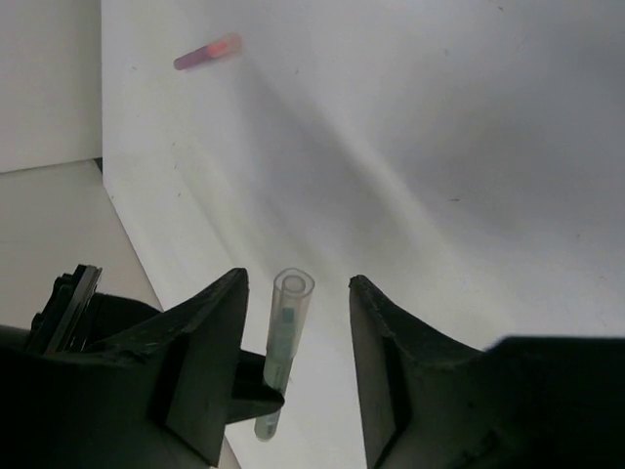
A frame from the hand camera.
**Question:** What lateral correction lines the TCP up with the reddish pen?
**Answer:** Left by 2.6in

